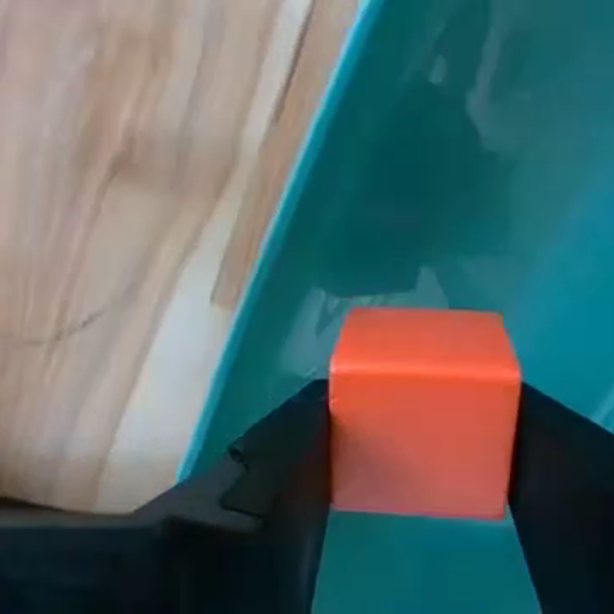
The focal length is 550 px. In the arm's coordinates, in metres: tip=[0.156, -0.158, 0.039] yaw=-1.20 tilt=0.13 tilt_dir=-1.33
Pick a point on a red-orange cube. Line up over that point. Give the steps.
Red-orange cube: at (422, 410)
Where the gripper would land: (421, 408)
Error right in the picture ≈ -0.003 m
Error up in the picture ≈ 0.011 m
Picture right, in the arm's axes = (cos(yaw), sin(yaw)) = (cos(-1.20), sin(-1.20)) = (0.362, -0.932)
Picture up, in the arm's axes = (-sin(yaw), cos(yaw)) = (0.932, 0.362)
Move = error right · picture right + error up · picture up = -0.003 · (0.362, -0.932) + 0.011 · (0.932, 0.362) = (0.009, 0.007) m
Target = tip + move = (0.156, -0.158) + (0.009, 0.007) = (0.165, -0.151) m
Length of the move = √(0.009² + 0.007²) = 0.011 m
Lined up before moving (within 0.02 m)? 0.011 < 0.02, so yes
